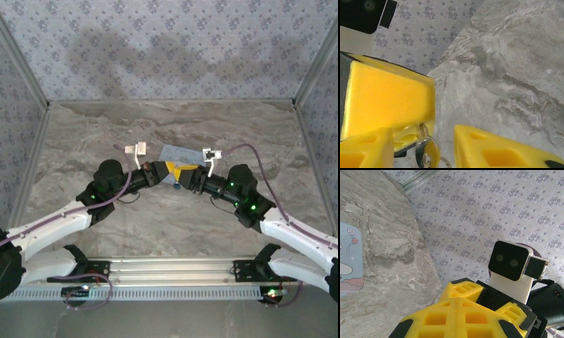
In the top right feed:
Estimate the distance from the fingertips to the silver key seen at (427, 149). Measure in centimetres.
0.5 cm

